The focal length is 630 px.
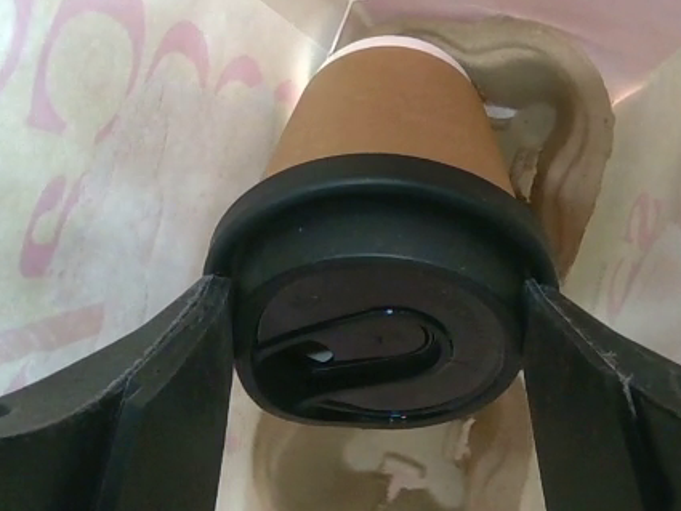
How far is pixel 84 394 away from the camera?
0.085 meters

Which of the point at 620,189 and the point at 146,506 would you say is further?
the point at 620,189

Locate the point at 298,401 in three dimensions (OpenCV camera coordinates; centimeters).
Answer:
(-1.0, 3.6, 16.2)

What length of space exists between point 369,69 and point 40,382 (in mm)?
126

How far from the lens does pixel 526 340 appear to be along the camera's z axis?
0.137m

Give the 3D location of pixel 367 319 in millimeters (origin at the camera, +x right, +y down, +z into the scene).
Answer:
(6, 14, 141)

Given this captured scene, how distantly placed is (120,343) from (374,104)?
90 millimetres

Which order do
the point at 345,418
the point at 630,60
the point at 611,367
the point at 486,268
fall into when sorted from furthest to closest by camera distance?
the point at 630,60, the point at 345,418, the point at 486,268, the point at 611,367

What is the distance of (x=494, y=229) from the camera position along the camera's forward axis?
0.135 m

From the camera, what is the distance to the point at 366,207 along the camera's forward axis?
0.132 metres

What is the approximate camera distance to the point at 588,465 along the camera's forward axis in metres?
0.096

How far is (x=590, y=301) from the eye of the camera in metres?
0.255

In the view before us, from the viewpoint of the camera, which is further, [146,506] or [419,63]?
[419,63]

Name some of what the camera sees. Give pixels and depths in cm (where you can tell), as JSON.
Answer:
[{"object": "paper bag", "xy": [71, 124]}, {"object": "takeout coffee", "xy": [388, 133], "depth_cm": 15.1}]

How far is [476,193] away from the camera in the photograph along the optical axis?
0.133 m

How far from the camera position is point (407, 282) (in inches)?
5.13

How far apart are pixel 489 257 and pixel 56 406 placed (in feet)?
0.285

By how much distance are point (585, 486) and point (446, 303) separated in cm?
4.8
